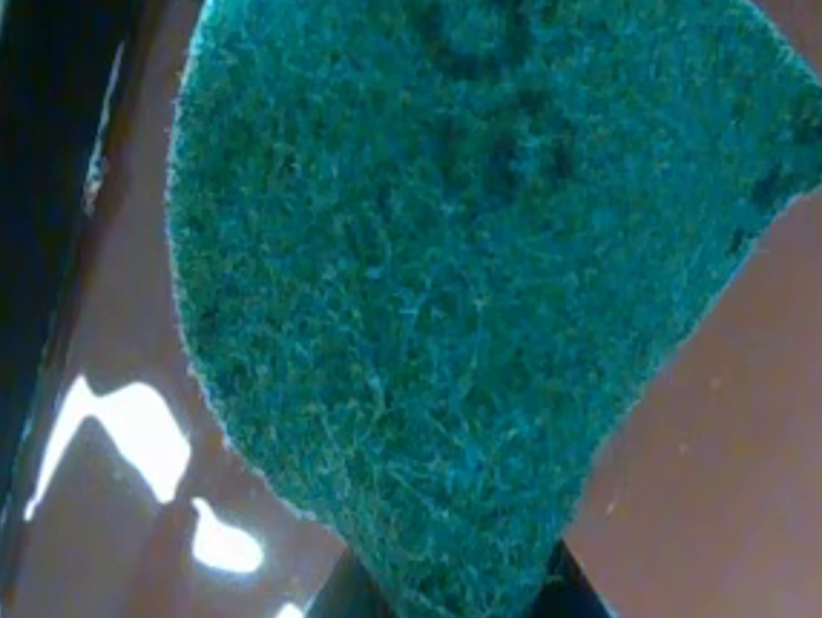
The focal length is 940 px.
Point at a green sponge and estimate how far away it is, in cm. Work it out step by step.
Location: (510, 125)
Edge pixels: (177, 127), (630, 401)
Size in pixels = √((630 − 177)² + (401 − 127)²) = 529 px
Actual size ≈ 4.3 cm
Depth = focal length × actual size / size in pixels = 940 × 4.3 / 529 = 7.6 cm
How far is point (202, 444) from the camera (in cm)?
14.5
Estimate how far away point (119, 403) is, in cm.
14.1
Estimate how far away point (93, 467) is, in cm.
14.3
